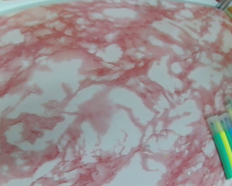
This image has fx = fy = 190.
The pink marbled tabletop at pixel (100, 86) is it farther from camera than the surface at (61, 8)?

No

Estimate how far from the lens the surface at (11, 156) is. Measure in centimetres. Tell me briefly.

The depth of the surface at (11, 156) is 21.5 centimetres.

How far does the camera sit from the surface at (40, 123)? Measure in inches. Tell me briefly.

Relative to the camera, the surface at (40, 123) sits at a depth of 9.8 inches.

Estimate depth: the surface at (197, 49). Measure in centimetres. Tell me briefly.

In camera coordinates, the surface at (197, 49) has a depth of 42.9 centimetres.

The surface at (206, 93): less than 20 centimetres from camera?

No

